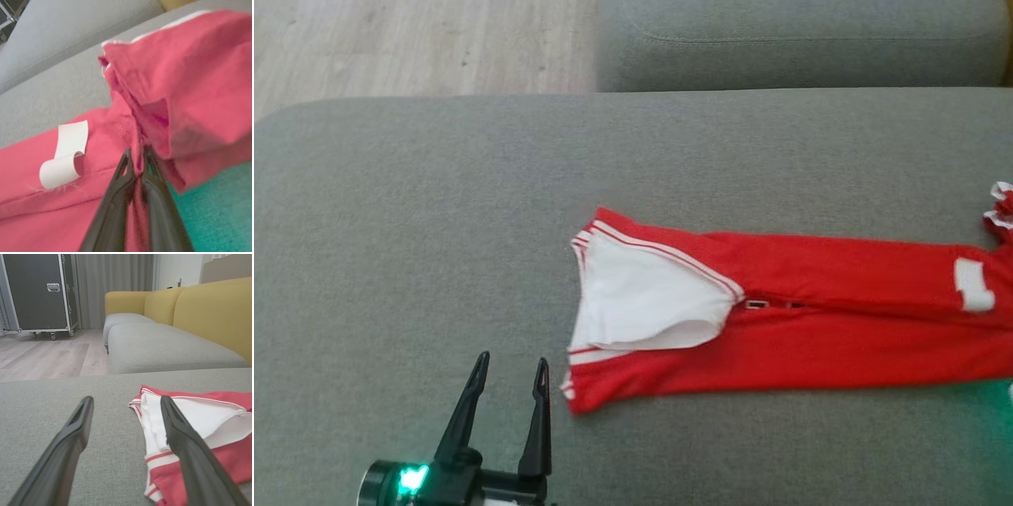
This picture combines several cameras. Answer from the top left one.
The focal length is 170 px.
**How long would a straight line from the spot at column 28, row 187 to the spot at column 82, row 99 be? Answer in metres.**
It's about 0.114m.

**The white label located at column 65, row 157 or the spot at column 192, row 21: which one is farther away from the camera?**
The spot at column 192, row 21, by depth.

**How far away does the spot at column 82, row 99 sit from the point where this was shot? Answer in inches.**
I'd say 8.5in.

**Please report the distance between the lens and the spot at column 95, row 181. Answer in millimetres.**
Estimated at 128mm.

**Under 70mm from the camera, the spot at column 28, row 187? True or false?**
False.

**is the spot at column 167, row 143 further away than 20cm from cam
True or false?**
False.

